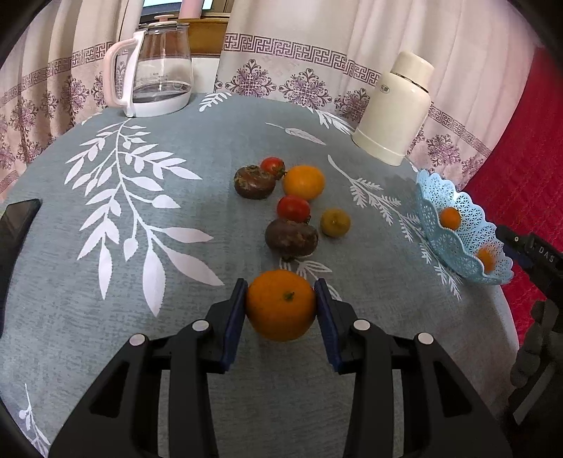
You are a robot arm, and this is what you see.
For a 0.72 inches opening, is the small yellow-green citrus at [334, 222] narrow enough? True or false?

False.

For the log: distance between the grey leaf-print counter at [105, 317] and the red tomato at [293, 208]? Answer in a sentence.

The distance is about 6.8 inches.

Which sits closer to the camera, the red tomato at [293, 208] or the dark brown wrinkled fruit at [291, 237], in this frame? Tell me briefly.

the dark brown wrinkled fruit

I want to know how far the small yellow-green citrus at [334, 222] is from the dark brown wrinkled fruit at [291, 237]. Tell me briefly.

Estimated: 2.3 inches.

